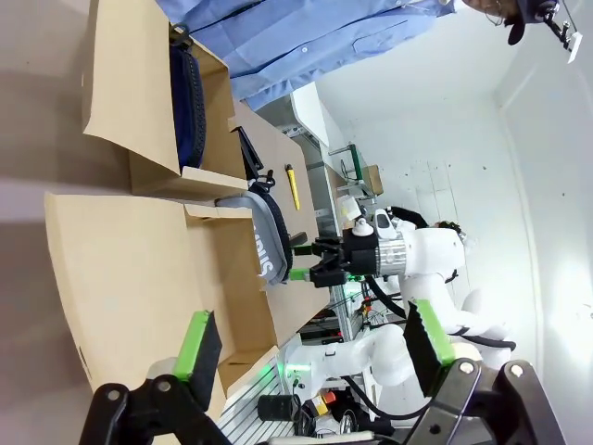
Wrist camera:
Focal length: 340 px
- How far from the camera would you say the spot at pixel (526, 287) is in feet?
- 12.6ft
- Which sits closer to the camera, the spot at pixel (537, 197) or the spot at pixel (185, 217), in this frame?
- the spot at pixel (185, 217)
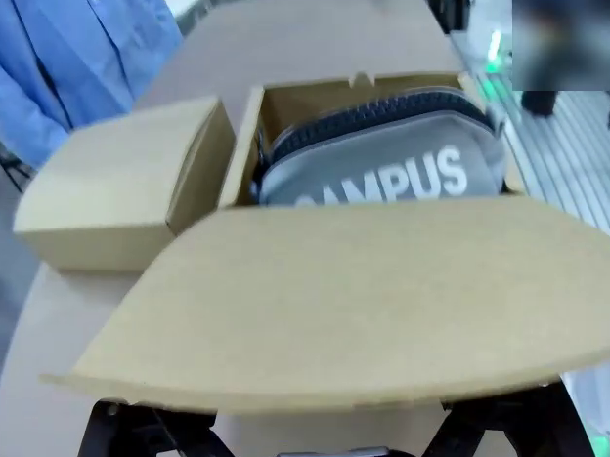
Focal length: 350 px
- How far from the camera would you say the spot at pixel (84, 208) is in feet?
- 1.0ft
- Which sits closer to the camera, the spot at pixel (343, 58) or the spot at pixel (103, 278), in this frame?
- the spot at pixel (103, 278)
